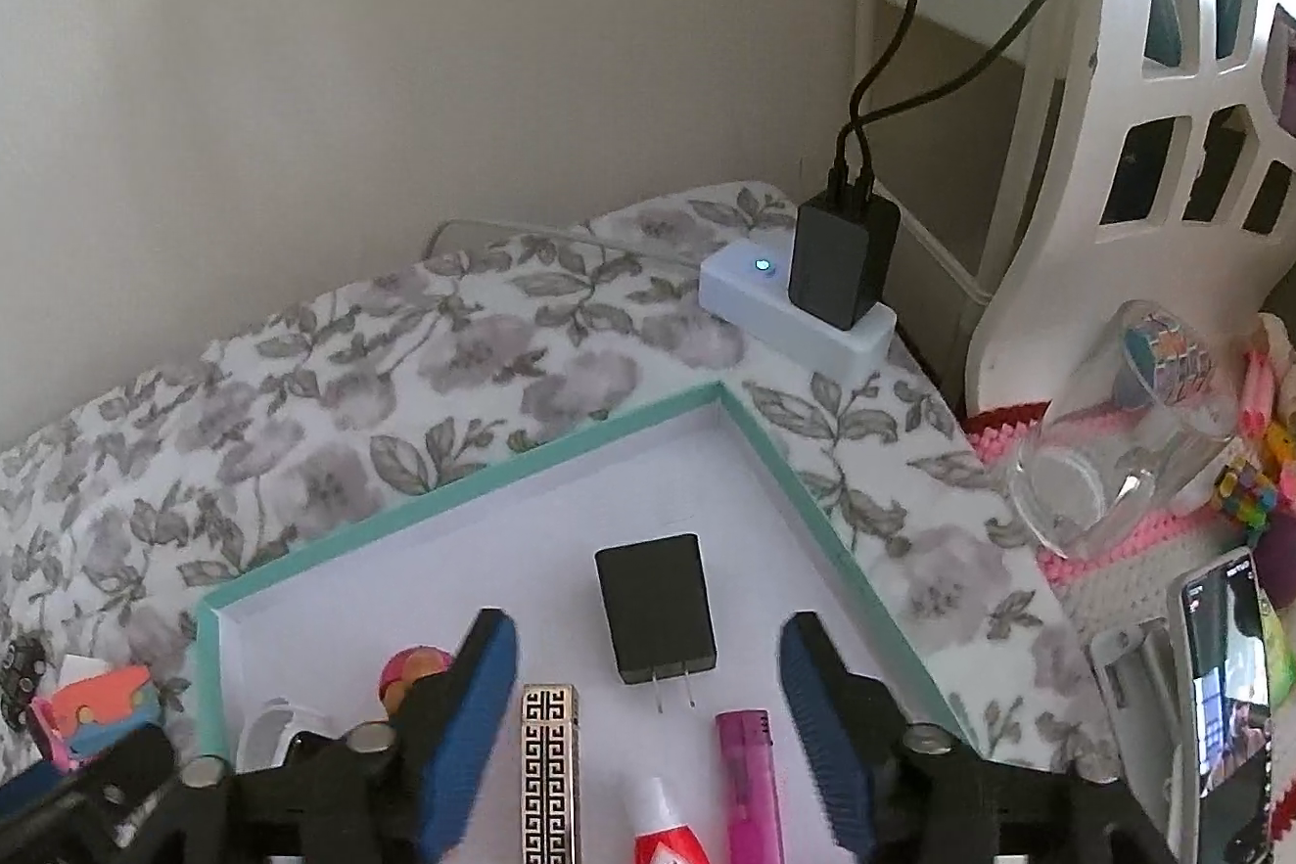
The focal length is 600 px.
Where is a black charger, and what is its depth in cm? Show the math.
Location: (658, 605)
Edge pixels: (644, 541), (670, 677)
Size in pixels = √((670 - 644)² + (677 - 541)²) = 138 px
Physical size ≈ 5.4 cm
Depth = focal length × physical size / size in pixels = 600 × 5.4 / 138 = 23.5 cm
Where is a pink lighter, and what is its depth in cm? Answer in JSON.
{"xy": [749, 801], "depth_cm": 19.4}
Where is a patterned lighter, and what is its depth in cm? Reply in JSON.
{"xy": [547, 782], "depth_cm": 19.8}
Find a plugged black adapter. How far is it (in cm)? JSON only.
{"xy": [828, 263], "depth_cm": 27.9}
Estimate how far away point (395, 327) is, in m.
0.381
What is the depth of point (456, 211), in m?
0.441
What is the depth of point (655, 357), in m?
0.341
